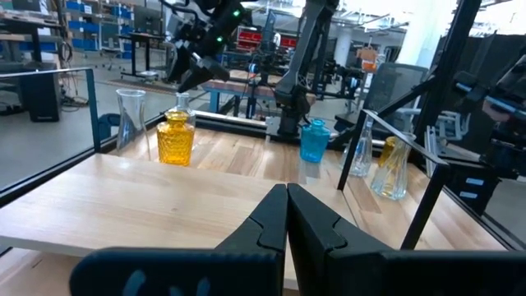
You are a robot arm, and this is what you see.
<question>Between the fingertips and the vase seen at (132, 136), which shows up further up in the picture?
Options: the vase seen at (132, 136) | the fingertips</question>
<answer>the vase seen at (132, 136)</answer>
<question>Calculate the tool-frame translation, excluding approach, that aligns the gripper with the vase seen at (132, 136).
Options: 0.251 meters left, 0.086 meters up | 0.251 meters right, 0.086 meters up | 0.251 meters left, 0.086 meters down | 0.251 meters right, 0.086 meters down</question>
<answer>0.251 meters left, 0.086 meters down</answer>
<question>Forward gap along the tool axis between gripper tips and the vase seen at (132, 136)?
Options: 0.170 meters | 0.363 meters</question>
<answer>0.363 meters</answer>
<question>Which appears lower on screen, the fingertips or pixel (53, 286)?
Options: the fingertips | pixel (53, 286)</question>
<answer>pixel (53, 286)</answer>
